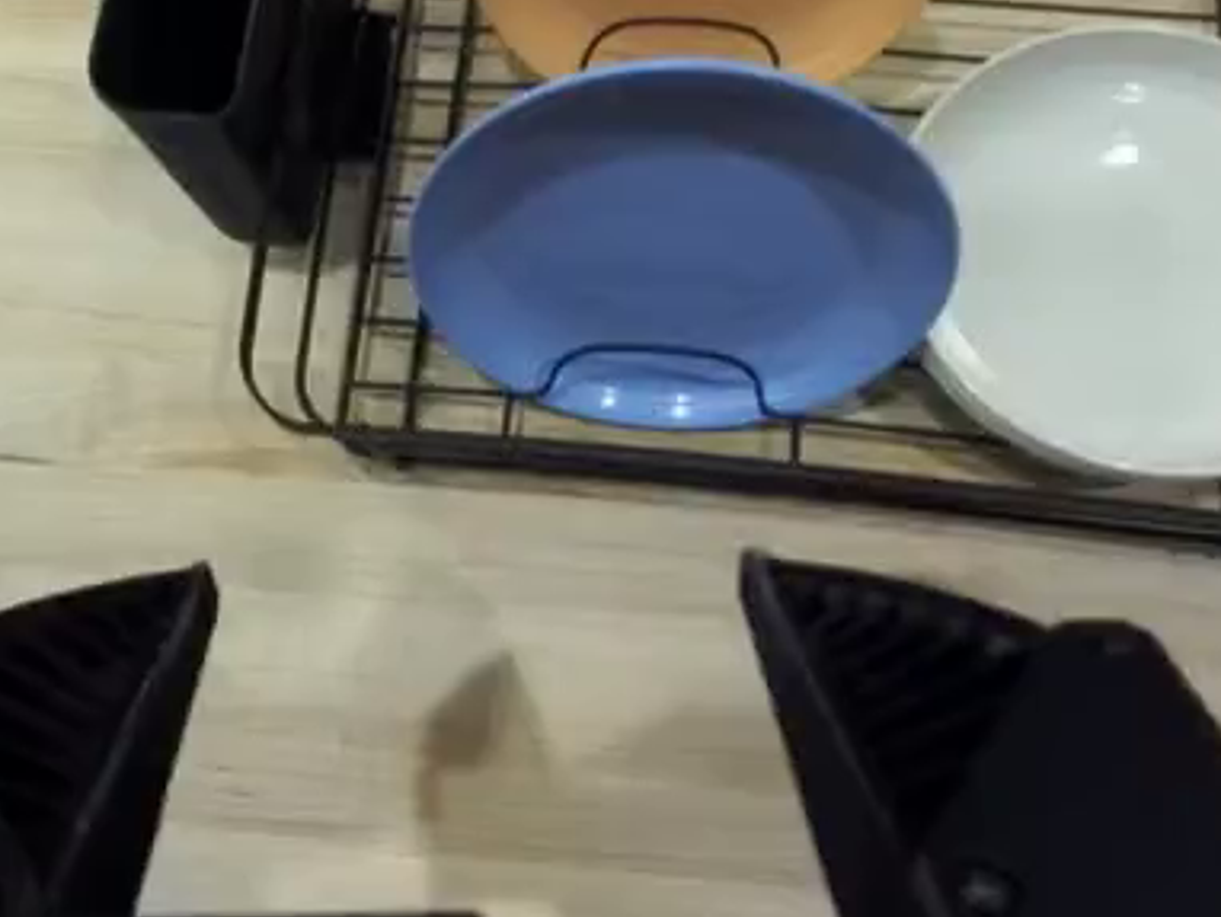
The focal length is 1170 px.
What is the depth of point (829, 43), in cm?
45.7
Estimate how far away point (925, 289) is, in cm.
38.0
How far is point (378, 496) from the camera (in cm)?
46.6
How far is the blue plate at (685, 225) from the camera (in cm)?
36.8
